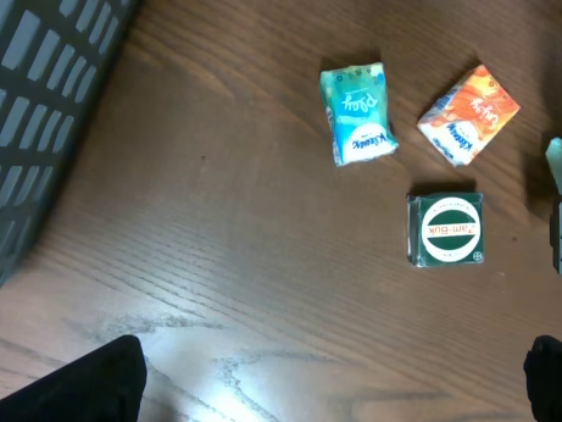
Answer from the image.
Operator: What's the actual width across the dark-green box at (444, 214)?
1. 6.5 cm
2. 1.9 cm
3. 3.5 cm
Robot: 1
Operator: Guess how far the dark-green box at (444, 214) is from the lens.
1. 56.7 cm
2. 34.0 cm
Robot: 2
